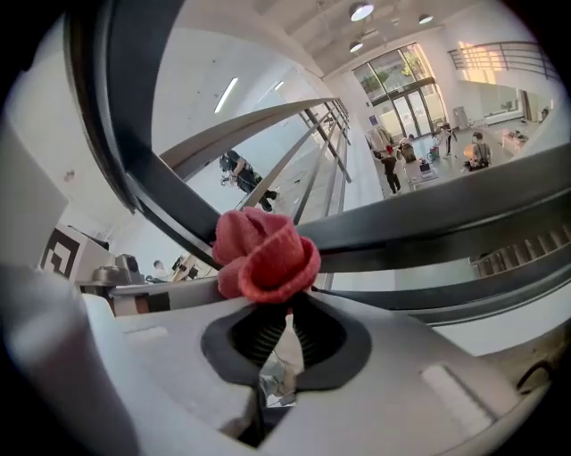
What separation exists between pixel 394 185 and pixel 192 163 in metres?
5.076

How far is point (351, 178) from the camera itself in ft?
4.009

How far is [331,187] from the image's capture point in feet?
2.644

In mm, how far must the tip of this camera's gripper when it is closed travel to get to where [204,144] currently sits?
352

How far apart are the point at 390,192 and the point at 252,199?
5022mm

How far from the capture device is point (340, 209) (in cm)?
87.3

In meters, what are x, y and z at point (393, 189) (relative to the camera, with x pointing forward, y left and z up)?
(3.593, -3.358, 1.076)

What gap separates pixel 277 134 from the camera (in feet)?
12.354

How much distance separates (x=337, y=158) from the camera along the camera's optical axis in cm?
107.4

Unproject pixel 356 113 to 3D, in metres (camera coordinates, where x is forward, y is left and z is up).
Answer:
(4.495, -2.919, 4.768)

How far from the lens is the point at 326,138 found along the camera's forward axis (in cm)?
100.0

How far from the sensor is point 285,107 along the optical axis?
1.909ft

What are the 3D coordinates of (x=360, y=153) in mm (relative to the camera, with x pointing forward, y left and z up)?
(1529, -944, 914)

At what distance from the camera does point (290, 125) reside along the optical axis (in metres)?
3.491

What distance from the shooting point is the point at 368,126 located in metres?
4.691

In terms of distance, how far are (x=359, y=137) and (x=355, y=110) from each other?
4376 mm

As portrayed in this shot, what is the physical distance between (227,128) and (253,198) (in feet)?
0.717

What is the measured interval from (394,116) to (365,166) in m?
6.235

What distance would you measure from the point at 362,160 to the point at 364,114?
555.8 centimetres
